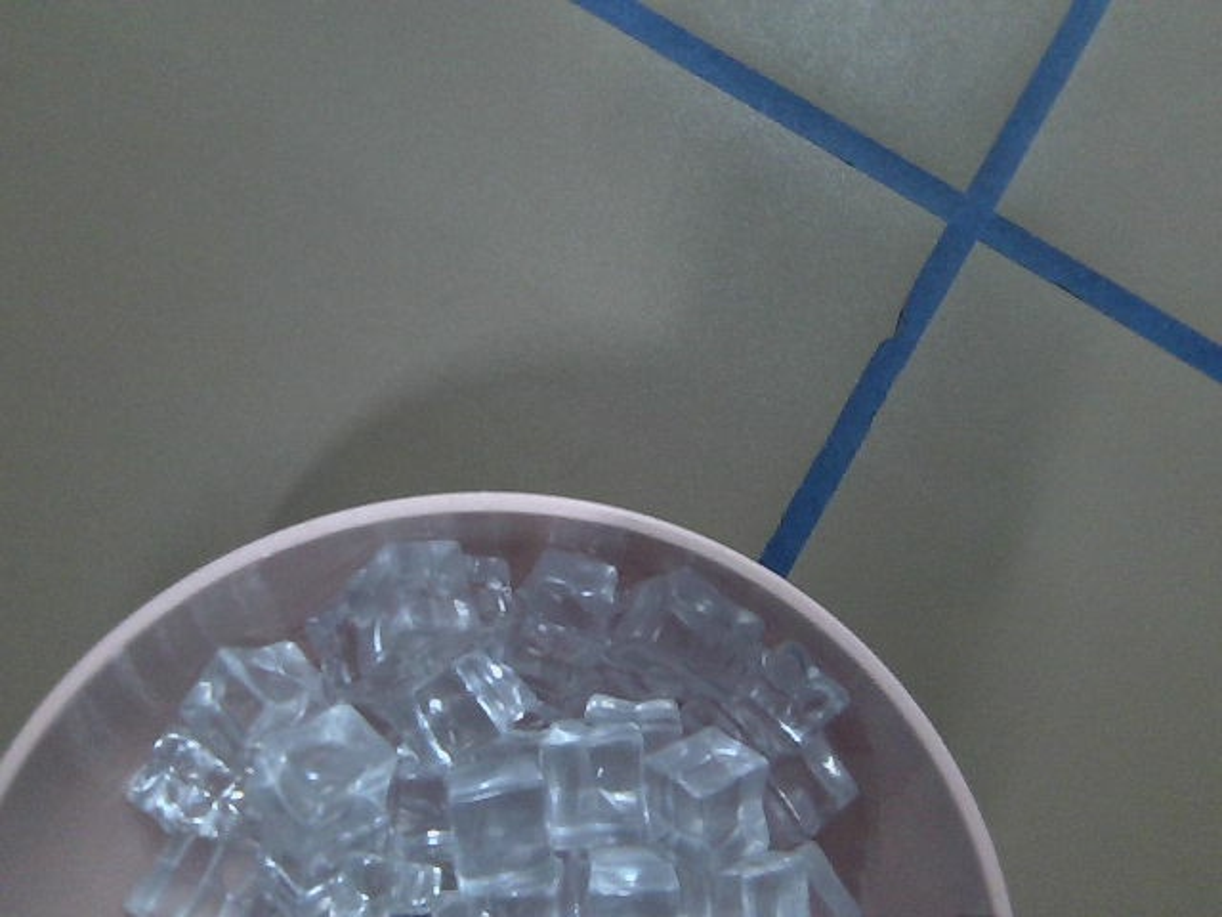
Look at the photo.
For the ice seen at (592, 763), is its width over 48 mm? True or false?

False.

